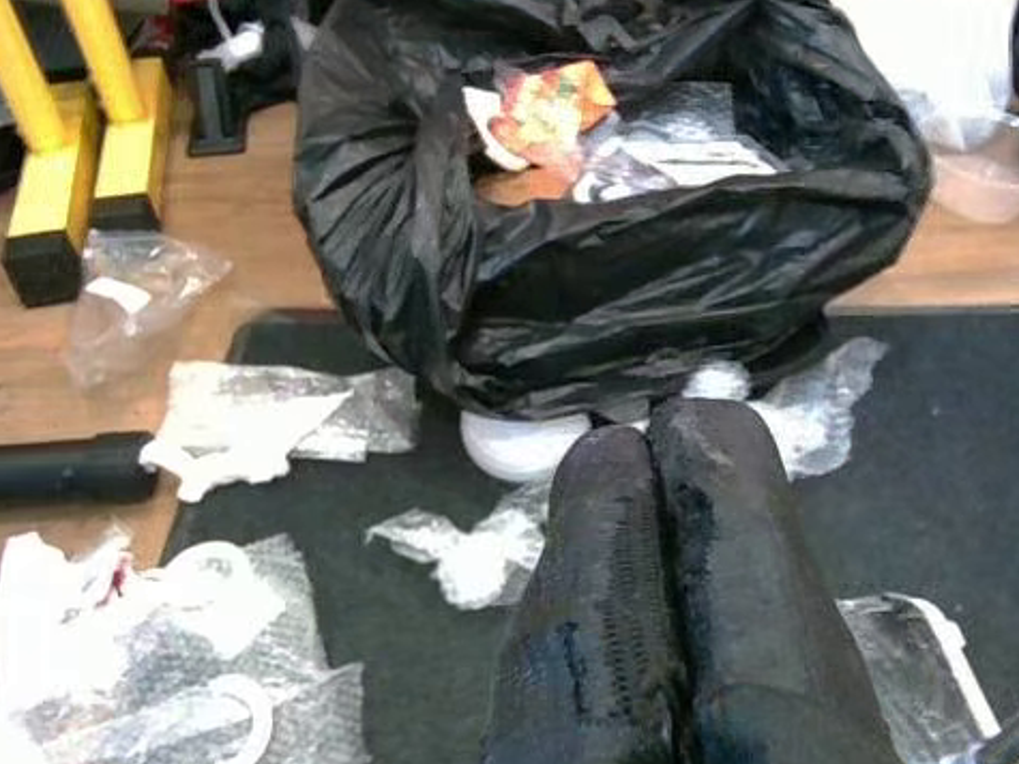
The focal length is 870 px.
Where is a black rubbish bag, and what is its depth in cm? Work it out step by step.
Pixel: (539, 307)
Edges: (296, 208), (899, 107)
Size in the image = sqrt((899 - 296)**2 + (208 - 107)**2) = 611 px
Actual size ~ 48.1 cm
Distance from the camera = focal length * actual size / size in the image = 870 * 48.1 / 611 = 68.5 cm
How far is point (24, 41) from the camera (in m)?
0.811
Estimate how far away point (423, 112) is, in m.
0.734
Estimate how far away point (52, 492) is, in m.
0.629
